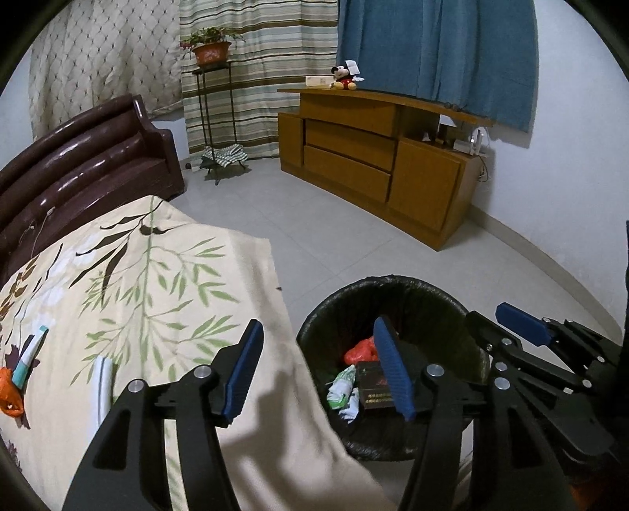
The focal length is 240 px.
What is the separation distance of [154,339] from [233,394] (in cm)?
12.1

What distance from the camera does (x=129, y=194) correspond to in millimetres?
1206

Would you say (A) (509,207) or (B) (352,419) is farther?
(A) (509,207)

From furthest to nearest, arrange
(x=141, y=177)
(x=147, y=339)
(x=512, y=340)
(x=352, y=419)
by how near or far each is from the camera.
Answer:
(x=141, y=177) > (x=352, y=419) > (x=147, y=339) > (x=512, y=340)

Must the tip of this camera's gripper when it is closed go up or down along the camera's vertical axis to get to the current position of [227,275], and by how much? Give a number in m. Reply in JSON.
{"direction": "up", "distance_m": 0.025}

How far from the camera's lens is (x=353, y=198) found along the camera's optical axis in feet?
4.64

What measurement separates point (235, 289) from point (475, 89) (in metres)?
1.55

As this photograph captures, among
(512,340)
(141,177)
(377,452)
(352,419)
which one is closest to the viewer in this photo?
(512,340)

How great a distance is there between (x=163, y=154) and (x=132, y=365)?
1779 mm

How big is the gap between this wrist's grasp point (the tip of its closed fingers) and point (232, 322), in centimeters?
6.7

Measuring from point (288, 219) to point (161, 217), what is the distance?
3.377 ft

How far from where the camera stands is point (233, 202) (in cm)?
149.0

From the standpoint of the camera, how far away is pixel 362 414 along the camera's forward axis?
268 millimetres

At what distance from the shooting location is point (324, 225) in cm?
129.1

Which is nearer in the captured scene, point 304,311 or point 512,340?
point 512,340

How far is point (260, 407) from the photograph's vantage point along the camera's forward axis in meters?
0.12

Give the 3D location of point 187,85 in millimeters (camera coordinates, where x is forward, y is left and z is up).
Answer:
(1464, 1165, 1587)

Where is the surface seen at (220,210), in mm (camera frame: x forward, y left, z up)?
(1420, 622, 340)

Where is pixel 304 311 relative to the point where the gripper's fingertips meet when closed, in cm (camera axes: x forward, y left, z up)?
(75.8, 5.3, -14.1)

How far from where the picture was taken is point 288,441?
0.10 m

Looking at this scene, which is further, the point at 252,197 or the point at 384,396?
the point at 252,197

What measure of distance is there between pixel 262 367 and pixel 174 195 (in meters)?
1.93

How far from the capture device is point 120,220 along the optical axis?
0.971 ft

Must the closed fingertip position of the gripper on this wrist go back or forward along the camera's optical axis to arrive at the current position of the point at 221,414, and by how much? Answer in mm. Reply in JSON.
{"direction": "back", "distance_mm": 71}

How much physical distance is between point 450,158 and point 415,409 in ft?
3.46

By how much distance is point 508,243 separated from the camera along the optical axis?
3.957ft

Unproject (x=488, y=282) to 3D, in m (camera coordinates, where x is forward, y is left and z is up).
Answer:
(0.982, -0.845, -0.091)
